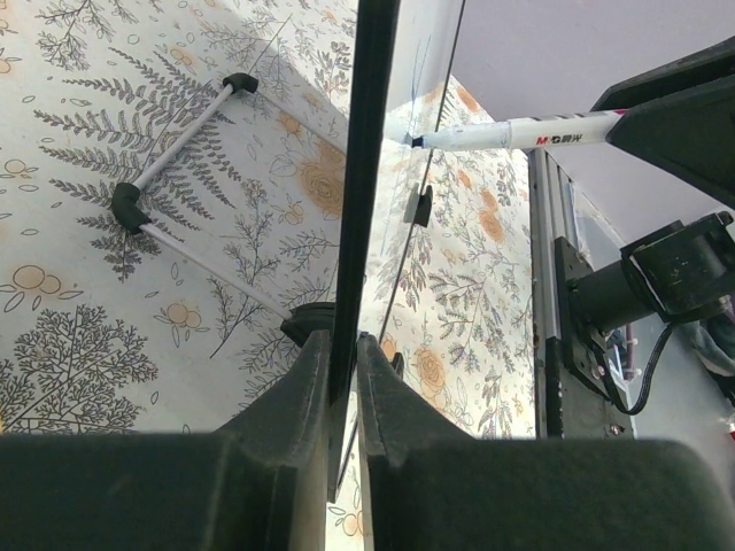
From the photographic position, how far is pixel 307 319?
0.257 meters

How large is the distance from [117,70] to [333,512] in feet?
0.842

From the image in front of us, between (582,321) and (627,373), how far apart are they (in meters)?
0.098

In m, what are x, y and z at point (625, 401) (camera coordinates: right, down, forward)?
(0.262, 0.128, 0.506)

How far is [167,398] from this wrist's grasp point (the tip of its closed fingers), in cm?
9.7

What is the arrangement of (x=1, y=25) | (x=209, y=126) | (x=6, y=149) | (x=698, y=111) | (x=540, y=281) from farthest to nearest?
(x=540, y=281) → (x=209, y=126) → (x=1, y=25) → (x=6, y=149) → (x=698, y=111)

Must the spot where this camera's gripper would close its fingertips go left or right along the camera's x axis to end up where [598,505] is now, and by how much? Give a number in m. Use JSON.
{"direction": "right", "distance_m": 0.021}

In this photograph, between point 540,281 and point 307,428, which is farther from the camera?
point 540,281

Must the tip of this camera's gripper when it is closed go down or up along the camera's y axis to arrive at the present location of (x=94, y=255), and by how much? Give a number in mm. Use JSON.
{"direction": "up", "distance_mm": 29}

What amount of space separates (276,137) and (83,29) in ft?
0.403

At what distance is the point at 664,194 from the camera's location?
2.507 ft

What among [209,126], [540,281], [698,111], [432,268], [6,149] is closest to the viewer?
[698,111]

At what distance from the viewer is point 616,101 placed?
0.170m

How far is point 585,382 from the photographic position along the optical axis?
0.458 m

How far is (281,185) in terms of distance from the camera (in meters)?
0.313

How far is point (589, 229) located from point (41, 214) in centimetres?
69.2

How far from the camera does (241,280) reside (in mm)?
256

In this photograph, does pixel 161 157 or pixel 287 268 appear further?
pixel 287 268

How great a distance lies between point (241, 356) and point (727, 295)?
0.428 metres

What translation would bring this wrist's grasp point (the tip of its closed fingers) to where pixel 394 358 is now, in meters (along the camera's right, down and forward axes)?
(0.023, 0.031, 0.157)

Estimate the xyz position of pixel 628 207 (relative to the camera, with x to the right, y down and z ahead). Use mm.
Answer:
(413, -108, 790)

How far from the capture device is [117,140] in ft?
0.801

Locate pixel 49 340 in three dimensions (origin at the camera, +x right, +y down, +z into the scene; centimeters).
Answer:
(-12.0, 2.4, 18.1)

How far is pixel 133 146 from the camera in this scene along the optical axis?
0.816 ft

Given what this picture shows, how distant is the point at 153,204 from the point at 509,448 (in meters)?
0.242

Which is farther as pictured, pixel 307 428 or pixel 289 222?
pixel 289 222

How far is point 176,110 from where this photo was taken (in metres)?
0.281
